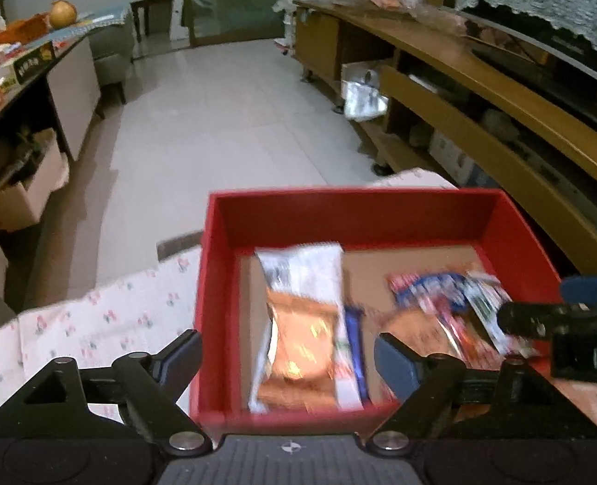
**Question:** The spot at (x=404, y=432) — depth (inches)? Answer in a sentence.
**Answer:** The range from the camera to the spot at (x=404, y=432) is 2.4 in.

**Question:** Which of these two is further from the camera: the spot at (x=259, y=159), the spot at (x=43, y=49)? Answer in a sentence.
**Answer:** Measured from the camera, the farther of the spot at (x=259, y=159) and the spot at (x=43, y=49) is the spot at (x=259, y=159).

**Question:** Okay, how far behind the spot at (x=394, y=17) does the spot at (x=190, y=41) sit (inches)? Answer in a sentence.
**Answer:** Subtracting the depth of the spot at (x=394, y=17) from that of the spot at (x=190, y=41) gives 47.5 in.

